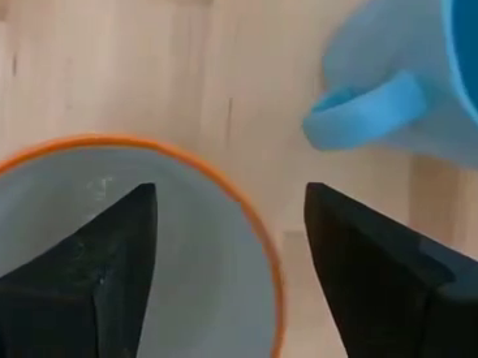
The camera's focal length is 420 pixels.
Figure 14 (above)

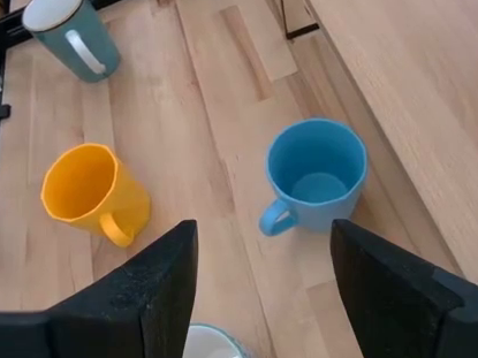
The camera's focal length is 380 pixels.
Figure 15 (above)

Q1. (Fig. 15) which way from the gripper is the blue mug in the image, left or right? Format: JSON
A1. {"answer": "right"}

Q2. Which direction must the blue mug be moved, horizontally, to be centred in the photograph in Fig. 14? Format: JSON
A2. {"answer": "left"}

